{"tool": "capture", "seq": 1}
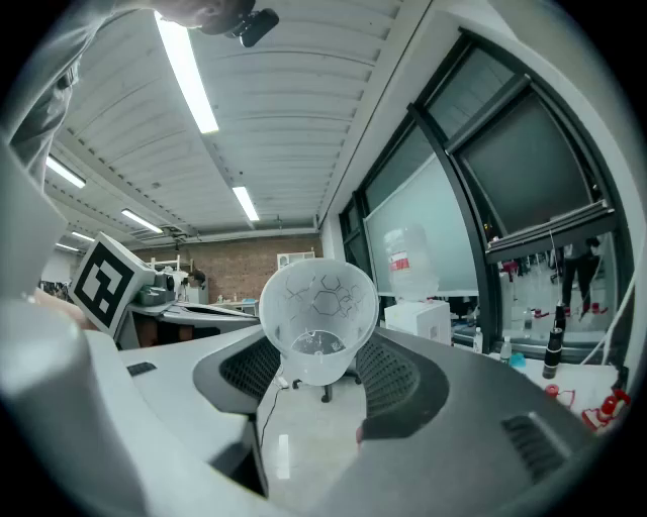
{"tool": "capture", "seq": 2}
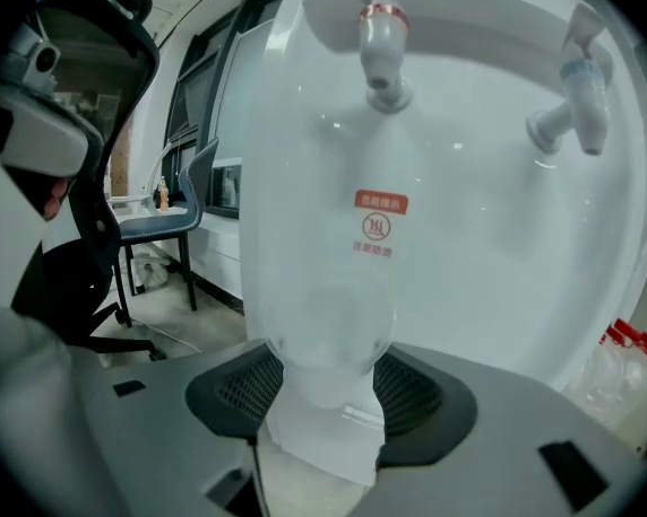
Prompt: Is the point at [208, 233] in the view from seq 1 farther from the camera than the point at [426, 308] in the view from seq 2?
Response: Yep.

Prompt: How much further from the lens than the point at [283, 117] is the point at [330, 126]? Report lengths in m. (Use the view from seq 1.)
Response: 0.24

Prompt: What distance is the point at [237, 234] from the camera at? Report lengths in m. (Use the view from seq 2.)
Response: 0.71

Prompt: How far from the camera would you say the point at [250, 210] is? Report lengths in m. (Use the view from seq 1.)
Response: 2.69

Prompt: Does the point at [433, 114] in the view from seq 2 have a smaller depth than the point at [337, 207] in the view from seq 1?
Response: Yep.

